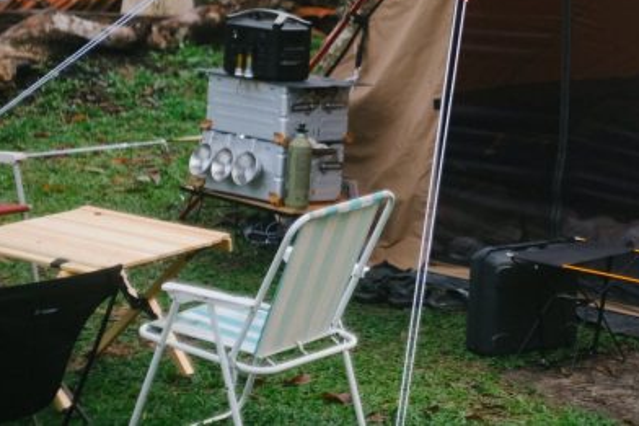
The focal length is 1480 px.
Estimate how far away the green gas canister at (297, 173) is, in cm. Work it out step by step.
Endpoints: (301, 125), (295, 210)
Real size ≈ 39.1 cm
Size in the image = √((301 - 295)² + (210 - 125)²) = 85 px
Depth = focal length · real size / size in the image = 1480 · 39.1 / 85 = 680.8 cm
